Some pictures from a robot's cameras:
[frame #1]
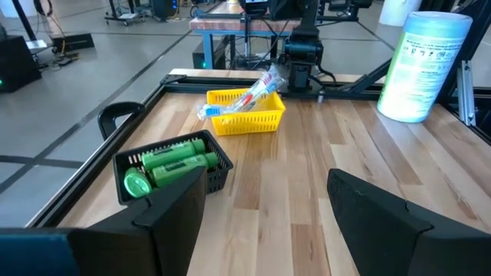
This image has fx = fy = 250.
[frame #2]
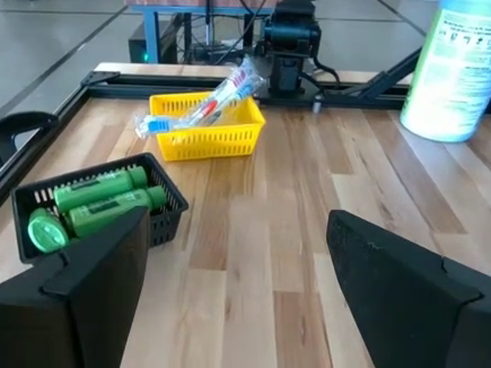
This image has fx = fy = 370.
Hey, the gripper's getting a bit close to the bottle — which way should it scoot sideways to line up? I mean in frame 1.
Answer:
left
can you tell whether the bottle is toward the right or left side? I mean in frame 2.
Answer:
left
